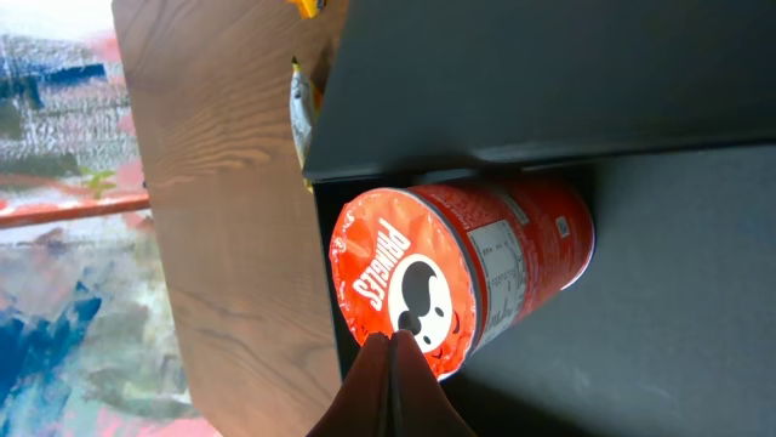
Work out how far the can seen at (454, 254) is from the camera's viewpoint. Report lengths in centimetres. 12.1 centimetres
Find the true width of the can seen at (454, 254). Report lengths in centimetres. 5.7 centimetres
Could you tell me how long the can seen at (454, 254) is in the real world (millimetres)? 114 millimetres
